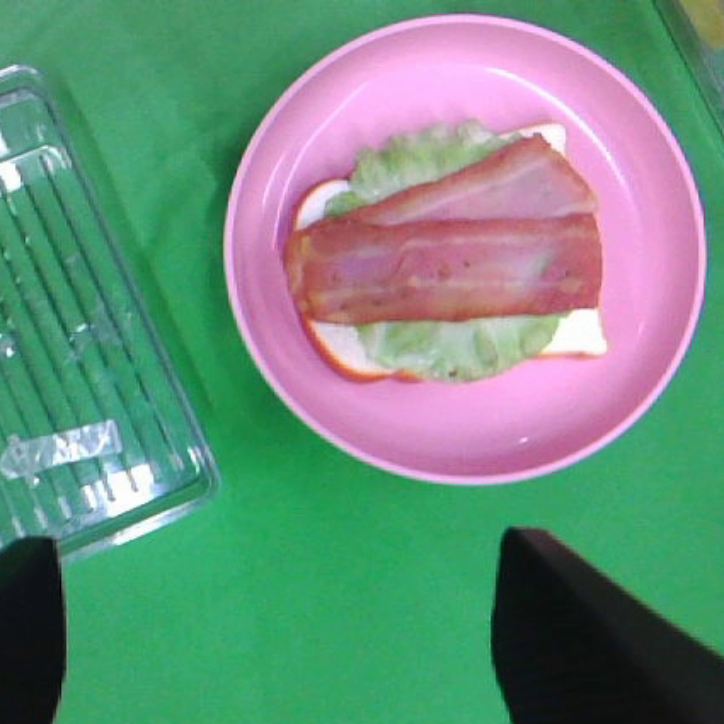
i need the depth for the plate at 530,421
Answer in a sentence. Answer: As far as I can tell, the plate at 530,421 is 15 inches from the camera.
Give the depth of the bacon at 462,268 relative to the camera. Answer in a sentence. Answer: From the lens, the bacon at 462,268 is about 14 inches away.
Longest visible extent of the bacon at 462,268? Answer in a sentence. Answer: The overall length of the bacon at 462,268 works out to 5 inches.
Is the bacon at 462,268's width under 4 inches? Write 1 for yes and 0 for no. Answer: 1
